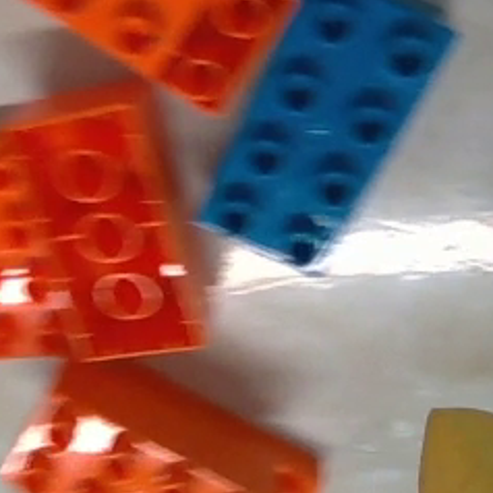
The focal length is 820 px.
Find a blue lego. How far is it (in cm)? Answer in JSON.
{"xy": [361, 50], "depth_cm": 16.3}
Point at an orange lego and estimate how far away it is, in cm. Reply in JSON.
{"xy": [131, 452], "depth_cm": 19.9}
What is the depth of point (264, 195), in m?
0.179
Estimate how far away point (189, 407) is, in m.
0.220
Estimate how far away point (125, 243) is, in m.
0.188
